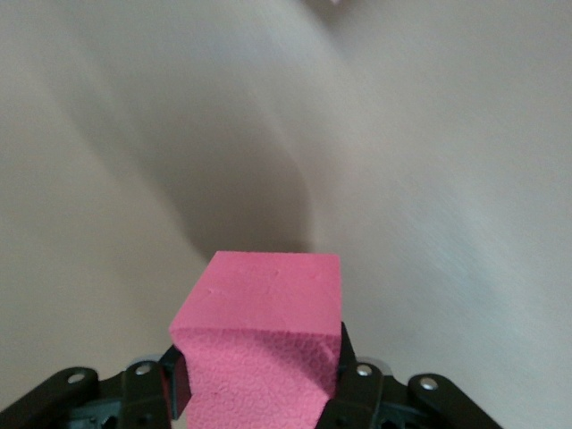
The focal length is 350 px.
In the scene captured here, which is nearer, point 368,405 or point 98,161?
point 368,405

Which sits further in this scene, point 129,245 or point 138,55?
point 129,245

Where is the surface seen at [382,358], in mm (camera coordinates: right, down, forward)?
(65, 97, 238)

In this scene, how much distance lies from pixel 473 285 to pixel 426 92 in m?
0.119

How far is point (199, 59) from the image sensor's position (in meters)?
0.185

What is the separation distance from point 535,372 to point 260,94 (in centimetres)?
24.8

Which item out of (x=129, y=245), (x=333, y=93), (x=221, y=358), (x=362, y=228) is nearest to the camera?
(x=221, y=358)

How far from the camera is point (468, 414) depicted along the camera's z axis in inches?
3.68

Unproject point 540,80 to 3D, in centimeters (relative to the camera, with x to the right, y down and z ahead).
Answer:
(12.3, -6.7, 16.8)

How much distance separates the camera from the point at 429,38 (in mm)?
168

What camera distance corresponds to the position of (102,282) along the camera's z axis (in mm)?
246

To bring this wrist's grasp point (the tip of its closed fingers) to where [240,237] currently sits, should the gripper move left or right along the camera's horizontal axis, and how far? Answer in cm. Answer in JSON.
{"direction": "left", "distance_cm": 2.0}

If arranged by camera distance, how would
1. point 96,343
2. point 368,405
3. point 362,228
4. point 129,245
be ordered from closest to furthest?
point 368,405 → point 362,228 → point 129,245 → point 96,343

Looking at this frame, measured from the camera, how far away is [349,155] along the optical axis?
0.632 ft

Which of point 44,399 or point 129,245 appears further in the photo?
point 129,245

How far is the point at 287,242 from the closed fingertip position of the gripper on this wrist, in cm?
7.1

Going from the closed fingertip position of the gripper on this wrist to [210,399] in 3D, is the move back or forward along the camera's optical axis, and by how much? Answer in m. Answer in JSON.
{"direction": "back", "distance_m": 0.033}

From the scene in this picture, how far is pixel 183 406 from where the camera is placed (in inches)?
5.04

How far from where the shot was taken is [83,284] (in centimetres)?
24.9

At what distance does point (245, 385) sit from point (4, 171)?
0.710ft

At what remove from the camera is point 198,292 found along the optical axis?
139 millimetres

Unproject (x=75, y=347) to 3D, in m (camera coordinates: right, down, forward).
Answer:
(-0.170, 0.103, 0.273)

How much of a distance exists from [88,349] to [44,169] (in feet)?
0.473

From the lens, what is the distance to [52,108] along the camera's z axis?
0.206m

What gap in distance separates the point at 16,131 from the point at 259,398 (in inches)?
8.54

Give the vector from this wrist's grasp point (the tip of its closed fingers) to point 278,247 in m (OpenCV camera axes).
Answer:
(0.004, -0.044, 0.054)

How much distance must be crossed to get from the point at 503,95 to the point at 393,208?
0.078 metres
